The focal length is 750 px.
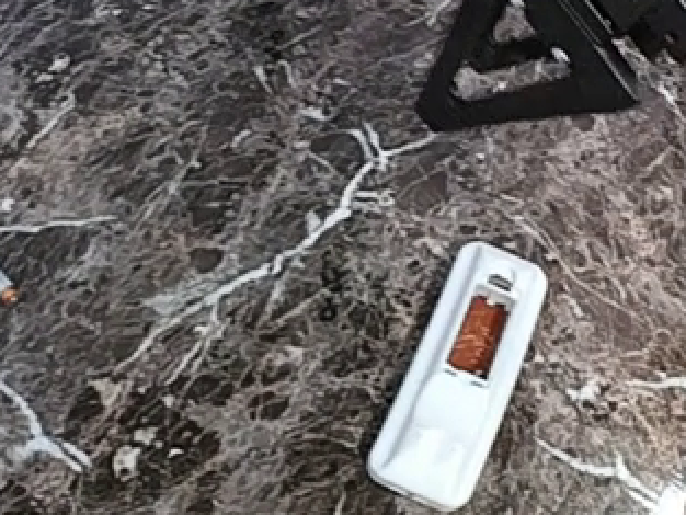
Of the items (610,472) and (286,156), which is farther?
(286,156)

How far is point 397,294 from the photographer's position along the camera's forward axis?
1.250 feet

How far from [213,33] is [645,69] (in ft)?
0.972

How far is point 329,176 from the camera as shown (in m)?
0.413

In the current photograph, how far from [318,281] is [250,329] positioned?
43 millimetres

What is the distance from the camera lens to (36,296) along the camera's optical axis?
1.172ft

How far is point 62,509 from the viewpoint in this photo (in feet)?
1.007

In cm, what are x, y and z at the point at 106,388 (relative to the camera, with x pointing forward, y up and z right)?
(33.8, -6.3, -11.0)

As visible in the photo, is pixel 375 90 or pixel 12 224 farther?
pixel 375 90

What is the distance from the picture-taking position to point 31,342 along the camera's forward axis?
345mm

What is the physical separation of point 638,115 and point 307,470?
30.8 cm

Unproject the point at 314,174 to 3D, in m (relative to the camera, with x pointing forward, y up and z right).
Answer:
(0.413, 0.046, -0.016)

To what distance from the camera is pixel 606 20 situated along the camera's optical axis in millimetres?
217

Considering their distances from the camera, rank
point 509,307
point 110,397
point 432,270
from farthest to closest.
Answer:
point 432,270, point 509,307, point 110,397

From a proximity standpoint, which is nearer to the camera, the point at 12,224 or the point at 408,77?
the point at 12,224

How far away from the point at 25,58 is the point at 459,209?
28.6cm

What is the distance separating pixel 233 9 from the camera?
18.72 inches

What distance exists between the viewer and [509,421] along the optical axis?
352 millimetres

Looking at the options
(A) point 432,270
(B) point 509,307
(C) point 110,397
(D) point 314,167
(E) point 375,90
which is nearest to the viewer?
(C) point 110,397

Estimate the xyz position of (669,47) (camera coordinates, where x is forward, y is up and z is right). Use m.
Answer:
(0.214, 0.062, 0.104)

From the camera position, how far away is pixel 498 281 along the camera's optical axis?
0.367 meters

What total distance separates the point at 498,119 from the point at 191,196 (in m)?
0.194

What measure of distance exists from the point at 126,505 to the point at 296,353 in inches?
4.22
